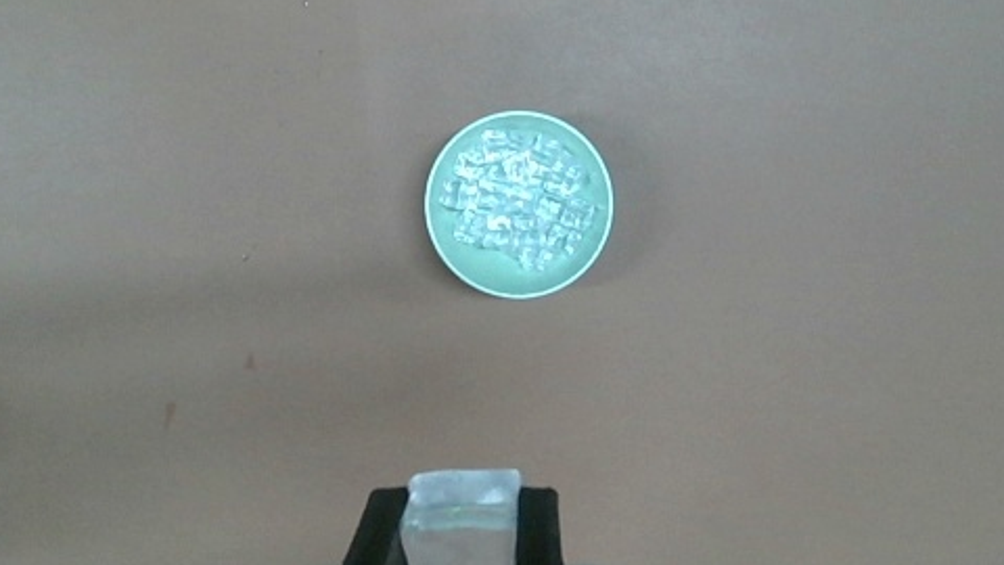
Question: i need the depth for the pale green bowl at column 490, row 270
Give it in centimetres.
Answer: It's roughly 60.3 centimetres from the lens.

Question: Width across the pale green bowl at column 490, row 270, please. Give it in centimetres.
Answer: It measures about 13.4 centimetres.

